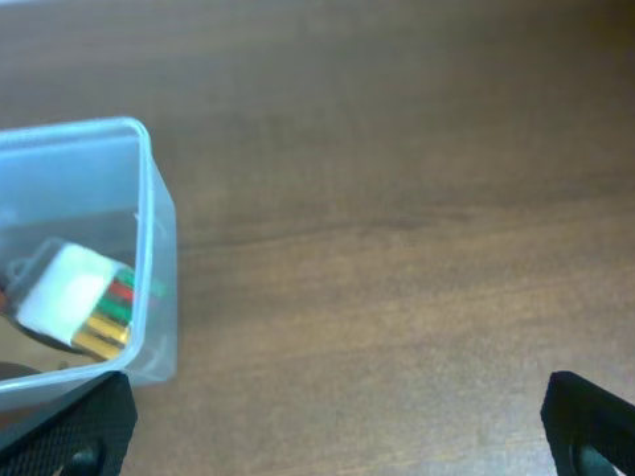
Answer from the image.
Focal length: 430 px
1. Estimate how far from the lens point (72, 241) is. Measure in inches.
15.4 inches
2. How far does point (320, 161) sit from point (72, 241) (inches)?
9.4 inches
3. How long would a straight line from point (304, 396) to point (73, 191) be (inches)?
10.2 inches
4. Give me the depth of point (304, 396). Measure in inches.
12.7 inches
5. Camera-to-point (166, 42) range (inches)?
20.3 inches
6. How much distance separates the camera from point (422, 389) (inches)?
12.7 inches
